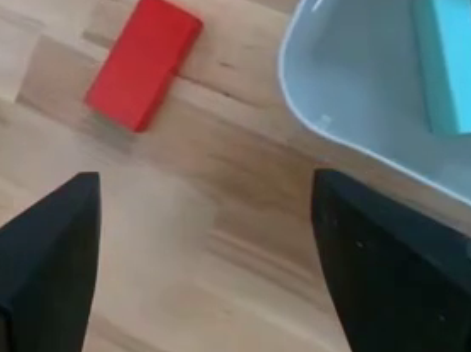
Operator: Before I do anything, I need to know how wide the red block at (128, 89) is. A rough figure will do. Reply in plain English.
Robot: The red block at (128, 89): about 31 mm.
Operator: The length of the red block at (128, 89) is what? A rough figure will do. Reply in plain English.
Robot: Maybe 59 mm.
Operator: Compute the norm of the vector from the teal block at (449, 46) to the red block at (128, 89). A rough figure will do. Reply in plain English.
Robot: Somewhere around 136 mm.
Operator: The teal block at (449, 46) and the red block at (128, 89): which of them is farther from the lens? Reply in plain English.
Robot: Farther: the red block
